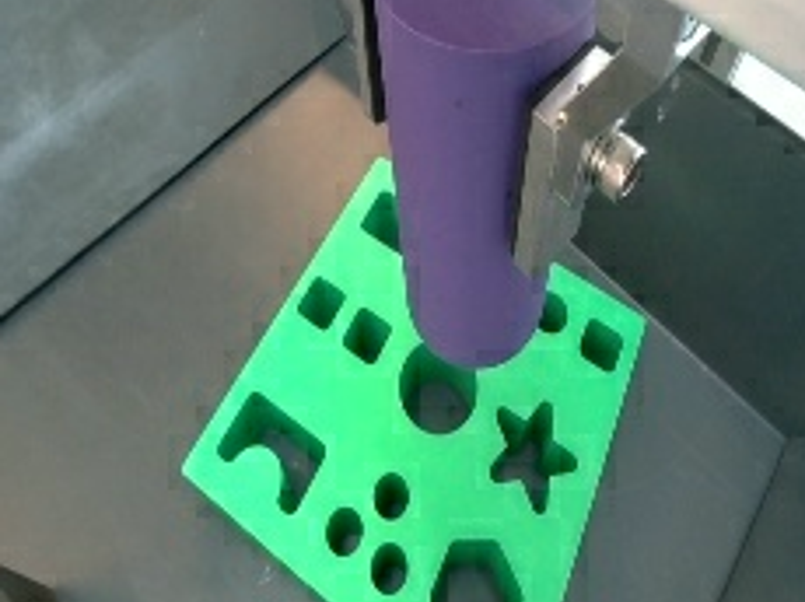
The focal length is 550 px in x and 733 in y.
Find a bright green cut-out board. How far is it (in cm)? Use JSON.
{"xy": [337, 372], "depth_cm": 36.9}
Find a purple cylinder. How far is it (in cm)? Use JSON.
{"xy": [481, 1], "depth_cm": 11.6}
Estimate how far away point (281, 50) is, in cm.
54.5
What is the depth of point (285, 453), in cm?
39.1
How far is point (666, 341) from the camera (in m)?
0.444
